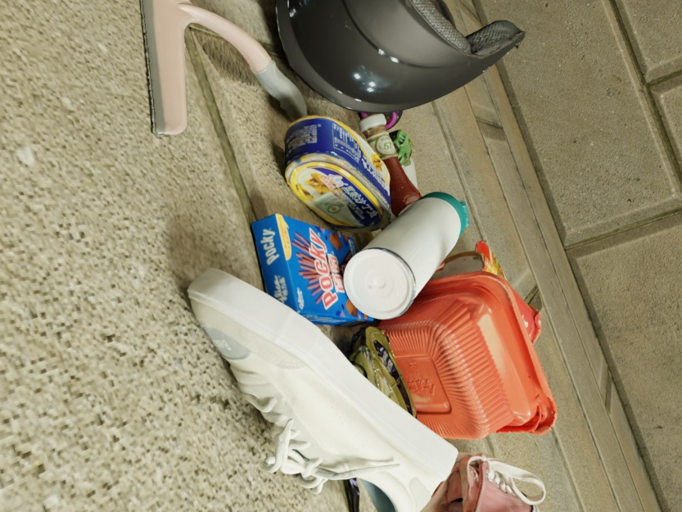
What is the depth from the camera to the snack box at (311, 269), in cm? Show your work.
Edge pixels: (252, 223), (372, 320)
True size across the line of sight ≈ 13.6 cm
Apparent size = sqrt((372 - 252)^2 + (320 - 223)^2) = 154 px
Focal length ≈ 750 px
Distance from the camera = focal length * true size / apparent size = 750 * 13.6 / 154 = 66.2 cm
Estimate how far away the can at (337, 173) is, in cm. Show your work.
Edge pixels: (289, 126), (386, 225)
True size across the line of sight ≈ 13.5 cm
Apparent size = sqrt((386 - 289)^2 + (225 - 126)^2) = 139 px
Distance from the camera = focal length * true size / apparent size = 750 * 13.5 / 139 = 72.8 cm
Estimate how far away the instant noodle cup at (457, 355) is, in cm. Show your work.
Edge pixels: (378, 326), (541, 326)
True size across the line of sight ≈ 15.8 cm
Apparent size = 541 - 378 = 163 px
Distance from the camera = focal length * true size / apparent size = 750 * 15.8 / 163 = 72.7 cm
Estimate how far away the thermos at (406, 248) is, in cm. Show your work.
Edge pixels: (447, 193), (359, 311)
True size across the line of sight ≈ 14.8 cm
Apparent size = sqrt((447 - 359)^2 + (311 - 193)^2) = 147 px
Distance from the camera = focal length * true size / apparent size = 750 * 14.8 / 147 = 75.5 cm
